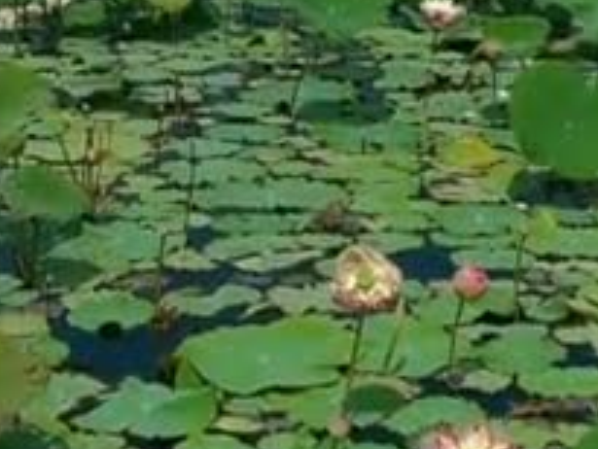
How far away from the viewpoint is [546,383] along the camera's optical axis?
2.65m

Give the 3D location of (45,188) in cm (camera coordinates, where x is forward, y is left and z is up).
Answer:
(301, 41, 6)

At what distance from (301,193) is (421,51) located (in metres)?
1.05

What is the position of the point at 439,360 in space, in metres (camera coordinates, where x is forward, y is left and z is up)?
(2.70, -0.21, -0.20)

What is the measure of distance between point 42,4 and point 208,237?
1.42 m

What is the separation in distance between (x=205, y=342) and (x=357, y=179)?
0.91 m

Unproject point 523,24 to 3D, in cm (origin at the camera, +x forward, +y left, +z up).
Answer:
(395, -48, 43)

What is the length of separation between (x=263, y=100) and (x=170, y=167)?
454mm

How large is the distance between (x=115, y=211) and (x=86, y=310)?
44cm

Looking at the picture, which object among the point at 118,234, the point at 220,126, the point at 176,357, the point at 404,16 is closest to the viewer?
the point at 176,357

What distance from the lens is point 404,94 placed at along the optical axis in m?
3.99

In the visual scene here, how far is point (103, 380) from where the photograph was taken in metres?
2.69

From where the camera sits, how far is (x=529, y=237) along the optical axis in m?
3.16

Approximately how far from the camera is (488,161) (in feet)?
11.6

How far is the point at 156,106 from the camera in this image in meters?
3.88

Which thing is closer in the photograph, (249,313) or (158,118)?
(249,313)

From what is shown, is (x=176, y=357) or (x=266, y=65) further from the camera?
(x=266, y=65)

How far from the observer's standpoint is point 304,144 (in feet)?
12.0

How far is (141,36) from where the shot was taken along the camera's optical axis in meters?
4.39

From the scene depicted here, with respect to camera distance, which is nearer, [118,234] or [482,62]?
[118,234]

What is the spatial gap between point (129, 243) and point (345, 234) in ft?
1.22

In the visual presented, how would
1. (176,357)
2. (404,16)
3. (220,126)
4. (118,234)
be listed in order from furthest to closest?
(404,16), (220,126), (118,234), (176,357)

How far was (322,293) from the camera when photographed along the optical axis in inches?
116
